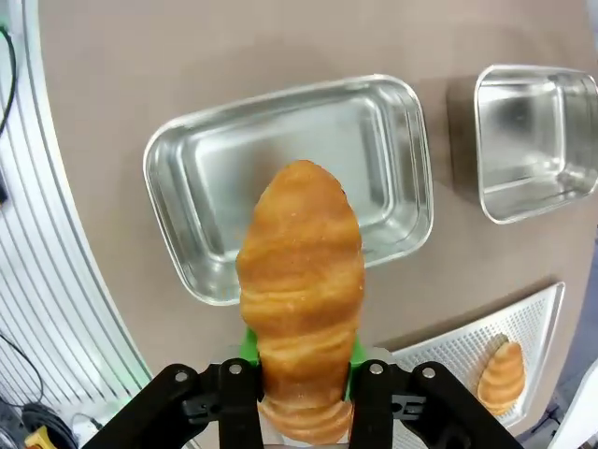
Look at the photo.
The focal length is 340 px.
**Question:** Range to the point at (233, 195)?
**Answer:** Approximately 260 mm

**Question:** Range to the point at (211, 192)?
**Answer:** Approximately 255 mm

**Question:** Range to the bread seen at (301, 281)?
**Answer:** Approximately 104 mm

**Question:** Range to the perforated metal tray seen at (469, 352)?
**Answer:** Approximately 369 mm

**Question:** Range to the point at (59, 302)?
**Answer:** Approximately 418 mm

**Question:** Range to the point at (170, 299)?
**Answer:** Approximately 288 mm

